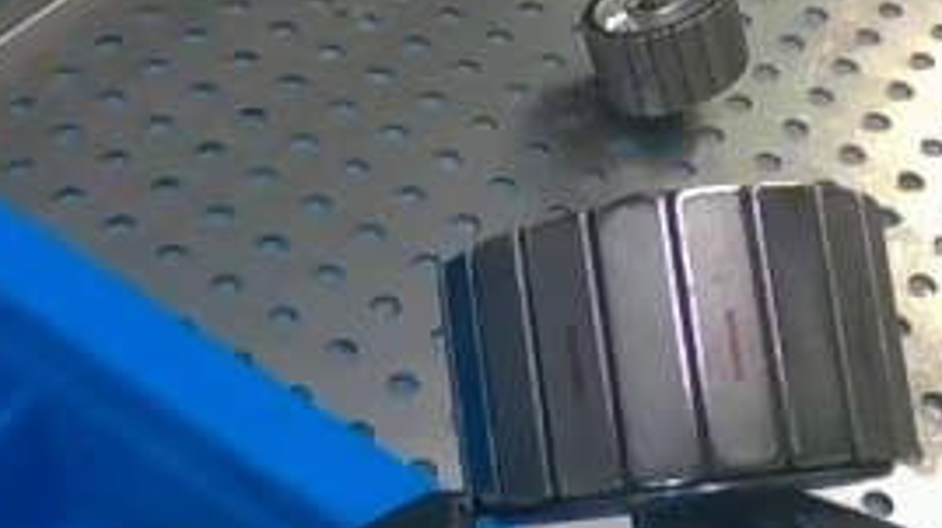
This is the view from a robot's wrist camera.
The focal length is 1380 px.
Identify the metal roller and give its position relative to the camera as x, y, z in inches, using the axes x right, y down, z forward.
(0.6, -0.2, 3.7)
